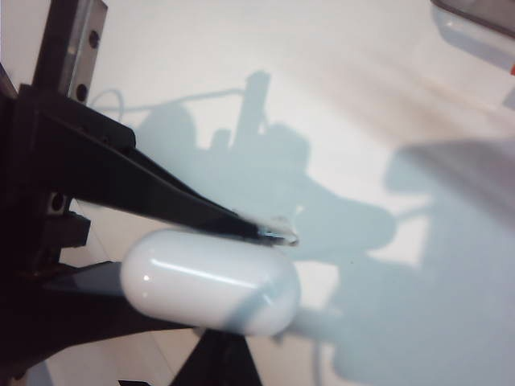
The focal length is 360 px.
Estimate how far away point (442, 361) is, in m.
0.170
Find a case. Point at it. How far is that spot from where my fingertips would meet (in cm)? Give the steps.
Where the fingertips would meet: pixel (227, 334), depth ≈ 9.6 cm
Case: pixel (210, 281), depth ≈ 8.3 cm
Ahead = object depth - fingertip depth = 8.3 - 9.6 = -1.3 cm
Right of the fingertips ≈ -0.3 cm
Down from the fingertips ≈ -1.7 cm
Distance = sqrt(ahead^2 + right^2 + down^2) = sqrt((-1.3)^2 + (-0.3)^2 + (-1.7)^2) = 2.2 cm
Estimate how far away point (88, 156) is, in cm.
11.0
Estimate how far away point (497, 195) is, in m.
0.171
